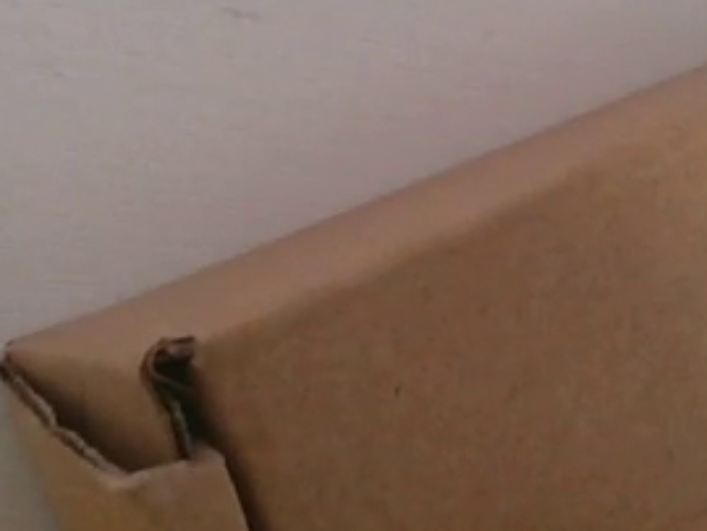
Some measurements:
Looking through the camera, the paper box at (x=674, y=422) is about 8.7 cm away.
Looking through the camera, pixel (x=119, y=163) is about 9.8 cm away.
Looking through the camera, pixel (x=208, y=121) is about 10.2 cm away.
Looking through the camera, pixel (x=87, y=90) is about 9.6 cm away.
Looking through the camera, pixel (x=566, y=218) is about 8.1 cm away.
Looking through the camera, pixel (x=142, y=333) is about 7.4 cm away.
